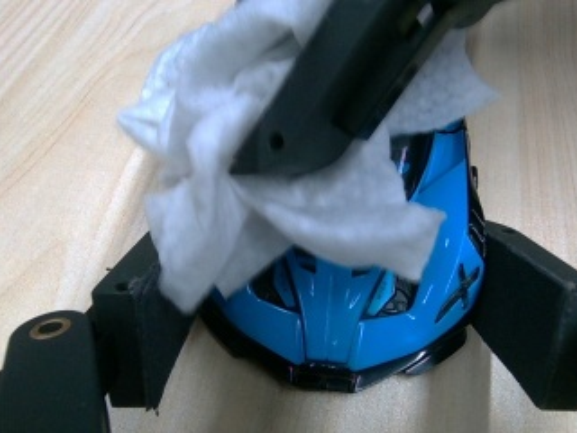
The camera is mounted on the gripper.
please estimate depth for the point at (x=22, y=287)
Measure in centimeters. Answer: 11.0 cm
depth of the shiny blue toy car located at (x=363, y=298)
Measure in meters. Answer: 0.075 m
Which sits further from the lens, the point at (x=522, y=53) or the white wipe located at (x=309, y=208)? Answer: the point at (x=522, y=53)
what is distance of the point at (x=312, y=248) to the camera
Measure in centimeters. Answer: 6.0 cm
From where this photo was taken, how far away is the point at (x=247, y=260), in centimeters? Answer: 6.8 cm
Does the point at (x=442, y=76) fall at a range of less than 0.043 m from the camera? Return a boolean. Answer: false
